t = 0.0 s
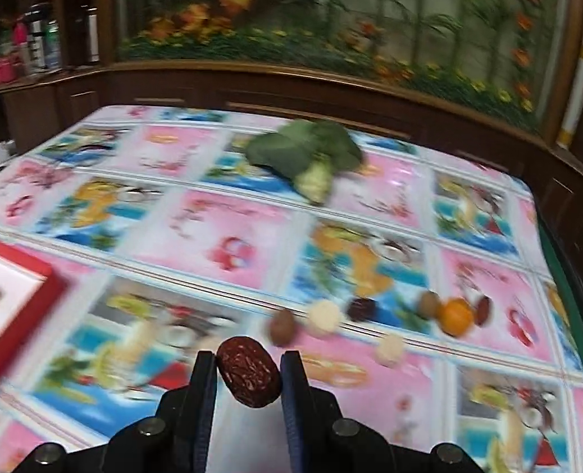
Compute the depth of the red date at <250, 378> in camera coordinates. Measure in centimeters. 10.5 centimeters
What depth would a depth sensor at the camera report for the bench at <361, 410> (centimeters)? 19.7 centimeters
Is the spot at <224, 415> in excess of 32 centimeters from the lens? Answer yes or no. no
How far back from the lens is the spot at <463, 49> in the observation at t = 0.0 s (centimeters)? 99.3 centimeters
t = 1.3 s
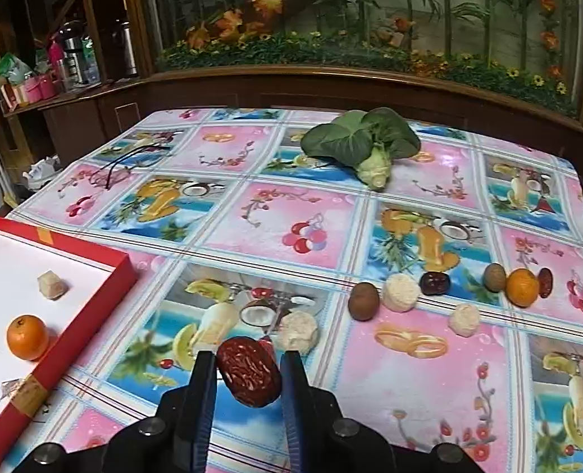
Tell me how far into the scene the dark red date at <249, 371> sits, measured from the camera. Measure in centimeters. 10.8 centimeters
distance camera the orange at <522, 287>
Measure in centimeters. 22.9 centimeters
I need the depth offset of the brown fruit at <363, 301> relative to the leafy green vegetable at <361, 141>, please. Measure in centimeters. -14.4 centimeters
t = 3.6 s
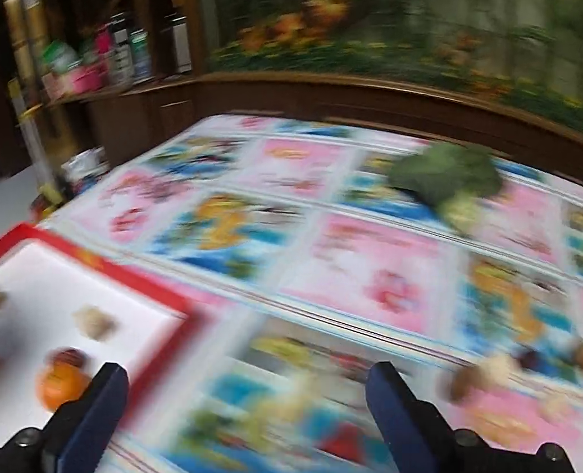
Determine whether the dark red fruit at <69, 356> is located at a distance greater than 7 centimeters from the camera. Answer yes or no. yes
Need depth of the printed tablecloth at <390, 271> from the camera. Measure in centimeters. 28.0 centimeters
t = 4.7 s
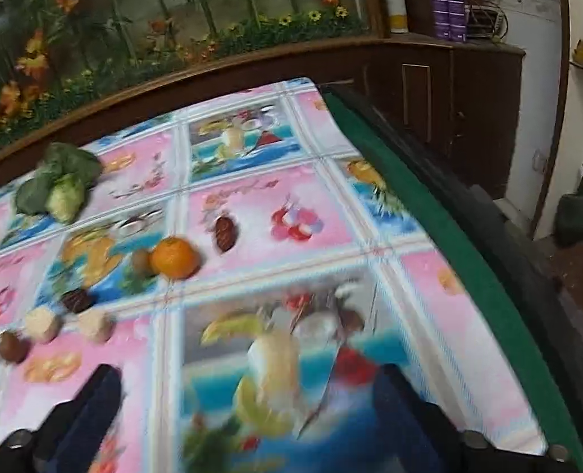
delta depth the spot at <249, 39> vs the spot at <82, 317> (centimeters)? 86.1 centimeters
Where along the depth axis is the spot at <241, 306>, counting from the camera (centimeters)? 20.3 centimeters
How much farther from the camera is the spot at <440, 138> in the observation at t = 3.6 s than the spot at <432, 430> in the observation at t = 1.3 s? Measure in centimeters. 88.2 centimeters
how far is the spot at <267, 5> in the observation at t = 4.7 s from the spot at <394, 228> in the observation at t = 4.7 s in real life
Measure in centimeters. 113.8 centimeters
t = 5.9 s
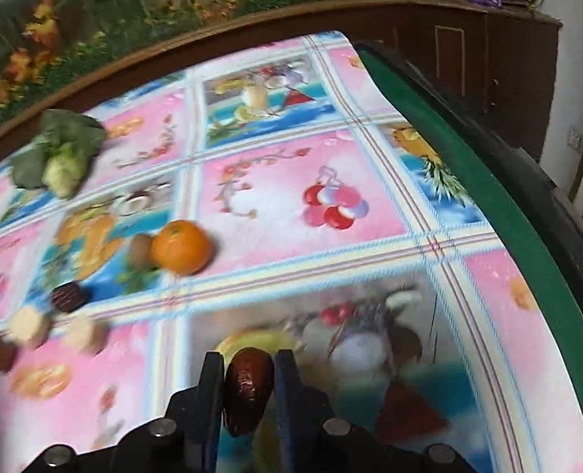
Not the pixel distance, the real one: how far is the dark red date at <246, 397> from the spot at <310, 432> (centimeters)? 3.6 centimeters
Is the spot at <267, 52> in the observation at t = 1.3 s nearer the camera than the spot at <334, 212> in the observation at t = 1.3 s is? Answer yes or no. no
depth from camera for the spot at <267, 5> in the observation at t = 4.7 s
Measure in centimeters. 102.4 centimeters
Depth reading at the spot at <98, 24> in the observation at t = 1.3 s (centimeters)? 114.2 centimeters
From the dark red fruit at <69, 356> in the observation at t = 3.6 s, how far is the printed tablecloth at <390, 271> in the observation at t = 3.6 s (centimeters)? 25.3 centimeters
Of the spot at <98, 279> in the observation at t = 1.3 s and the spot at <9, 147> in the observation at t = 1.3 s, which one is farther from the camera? the spot at <9, 147> in the observation at t = 1.3 s
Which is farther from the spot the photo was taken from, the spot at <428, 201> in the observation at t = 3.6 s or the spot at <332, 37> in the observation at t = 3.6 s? the spot at <332, 37> in the observation at t = 3.6 s
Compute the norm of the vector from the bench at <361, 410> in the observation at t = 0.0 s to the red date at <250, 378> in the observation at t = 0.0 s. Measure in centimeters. 12.6 centimeters
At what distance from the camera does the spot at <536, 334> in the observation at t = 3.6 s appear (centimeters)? 21.8 centimeters
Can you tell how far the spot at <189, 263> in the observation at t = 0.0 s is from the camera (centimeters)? 28.2 centimeters
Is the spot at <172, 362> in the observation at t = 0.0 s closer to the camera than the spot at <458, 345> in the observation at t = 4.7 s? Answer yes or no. no
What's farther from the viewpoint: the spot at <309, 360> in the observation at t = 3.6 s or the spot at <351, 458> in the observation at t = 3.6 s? the spot at <309, 360> in the observation at t = 3.6 s
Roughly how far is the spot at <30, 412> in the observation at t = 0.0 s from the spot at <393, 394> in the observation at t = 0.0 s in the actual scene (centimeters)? 24.4 centimeters
